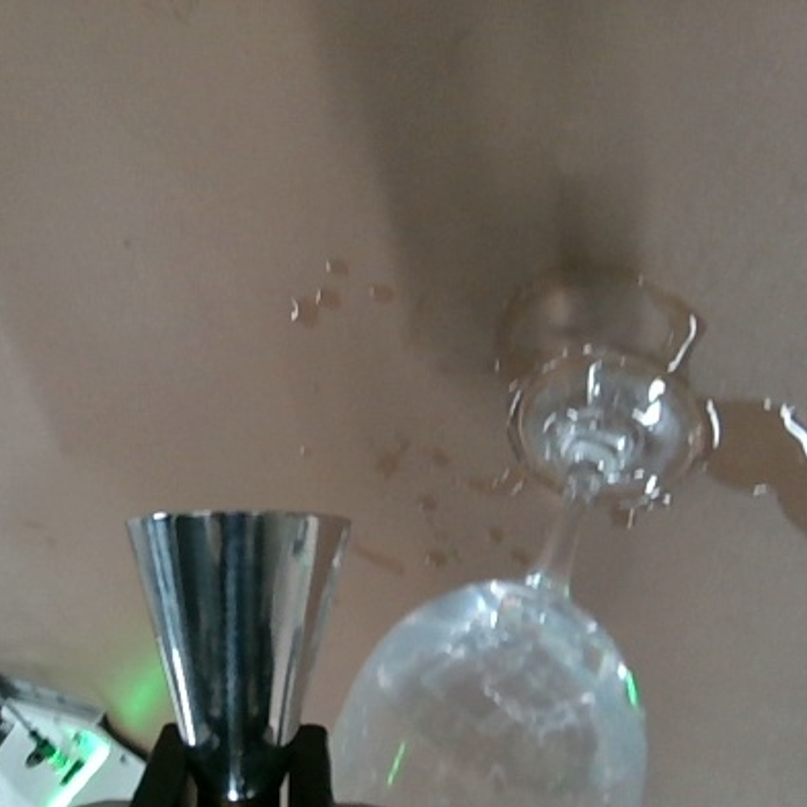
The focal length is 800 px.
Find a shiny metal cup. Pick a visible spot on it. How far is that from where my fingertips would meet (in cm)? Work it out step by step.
Where the fingertips would meet: pixel (241, 802), depth ≈ 16.4 cm
Shiny metal cup: pixel (237, 584), depth ≈ 13.2 cm
Ahead = object depth - fingertip depth = 13.2 - 16.4 = -3.2 cm
Right of the fingertips ≈ 0.1 cm
Down from the fingertips ≈ -4.9 cm
Straight-line distance = √(ahead² + right² + down²) = √((-3.2)² + 0.1² + (-4.9)²) = 5.9 cm
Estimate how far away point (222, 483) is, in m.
0.421
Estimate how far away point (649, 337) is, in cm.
26.3
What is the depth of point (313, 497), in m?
0.396
